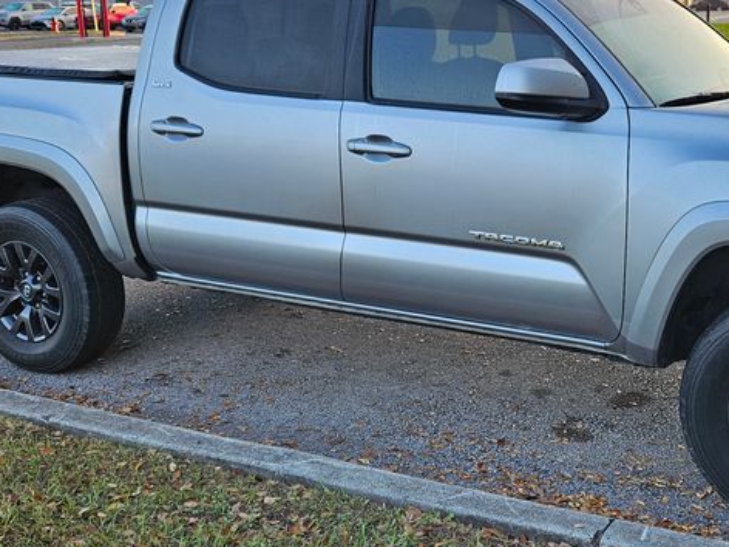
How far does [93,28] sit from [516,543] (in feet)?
160

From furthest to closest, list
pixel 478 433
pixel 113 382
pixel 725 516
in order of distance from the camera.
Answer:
1. pixel 113 382
2. pixel 478 433
3. pixel 725 516

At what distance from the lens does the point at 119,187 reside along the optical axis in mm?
4624

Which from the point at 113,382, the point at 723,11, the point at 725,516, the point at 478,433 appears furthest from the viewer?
the point at 723,11

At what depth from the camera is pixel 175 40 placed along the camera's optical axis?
454 cm

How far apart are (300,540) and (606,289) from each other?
1299 mm

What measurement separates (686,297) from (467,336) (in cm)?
204

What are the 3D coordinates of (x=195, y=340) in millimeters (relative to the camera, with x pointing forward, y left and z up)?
(5490, 863, -344)

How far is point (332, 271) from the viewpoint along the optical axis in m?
4.12

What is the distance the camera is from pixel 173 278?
470 cm

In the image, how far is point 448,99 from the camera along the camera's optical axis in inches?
149

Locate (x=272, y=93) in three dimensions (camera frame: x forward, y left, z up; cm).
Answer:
(423, 37, 75)

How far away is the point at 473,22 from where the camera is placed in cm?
382

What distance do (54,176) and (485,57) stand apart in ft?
7.00

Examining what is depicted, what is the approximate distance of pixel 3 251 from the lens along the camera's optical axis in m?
5.05

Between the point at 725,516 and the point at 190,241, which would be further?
the point at 190,241

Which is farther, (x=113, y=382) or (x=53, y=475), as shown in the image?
(x=113, y=382)

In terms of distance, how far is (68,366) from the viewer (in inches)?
197

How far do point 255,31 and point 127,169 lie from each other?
0.84 metres

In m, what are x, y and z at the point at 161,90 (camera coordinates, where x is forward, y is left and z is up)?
(4.48, 0.86, 0.79)

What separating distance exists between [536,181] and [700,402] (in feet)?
3.10

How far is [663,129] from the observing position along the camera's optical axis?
3.29 metres
